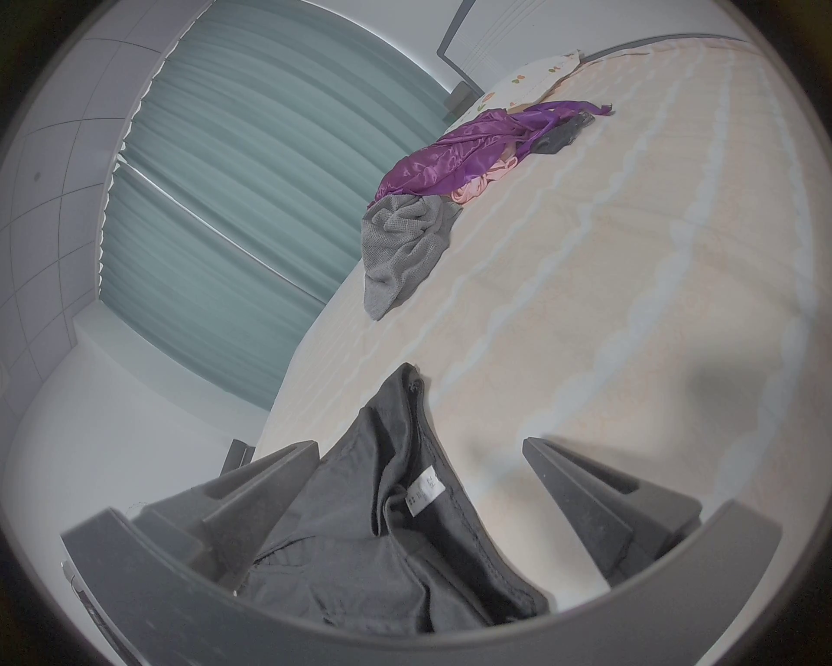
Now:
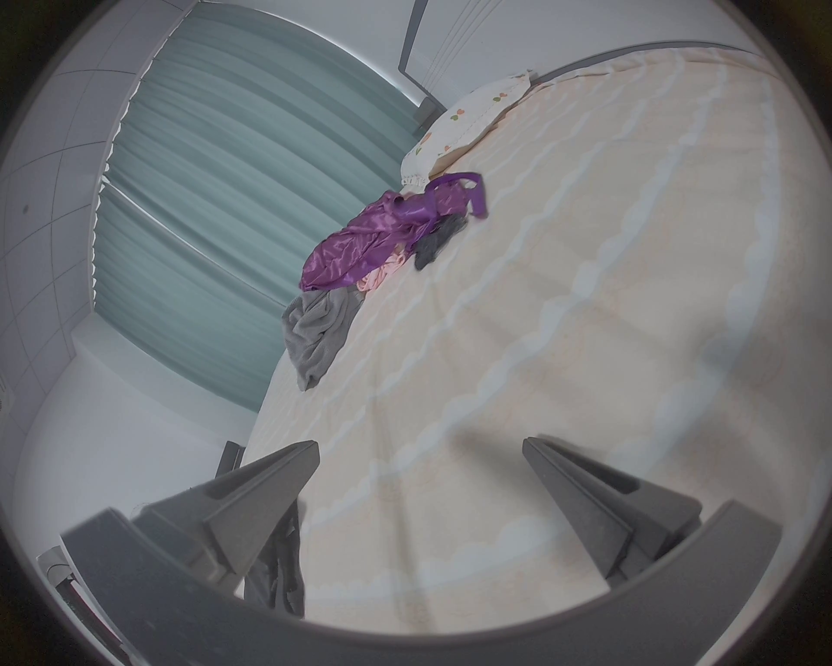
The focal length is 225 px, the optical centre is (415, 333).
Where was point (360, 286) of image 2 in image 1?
[455, 198]
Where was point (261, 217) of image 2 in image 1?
[287, 196]
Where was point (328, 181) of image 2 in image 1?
[359, 161]
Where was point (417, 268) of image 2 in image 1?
[551, 152]
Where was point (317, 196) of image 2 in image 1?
[348, 175]
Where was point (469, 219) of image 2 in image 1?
[595, 117]
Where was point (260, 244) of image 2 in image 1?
[284, 224]
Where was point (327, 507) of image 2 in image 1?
[588, 363]
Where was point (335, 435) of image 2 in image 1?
[524, 283]
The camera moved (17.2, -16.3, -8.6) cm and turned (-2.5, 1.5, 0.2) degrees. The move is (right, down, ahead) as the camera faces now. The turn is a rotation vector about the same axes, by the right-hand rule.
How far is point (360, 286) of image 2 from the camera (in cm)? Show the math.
Match in image 1: (455, 198)
Lens distortion: too large to triangulate
Depth by eye ≈ 43.8 cm
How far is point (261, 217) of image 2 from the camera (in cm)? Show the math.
Match in image 1: (287, 196)
Lens distortion: too large to triangulate
Depth by eye ≈ 123.4 cm
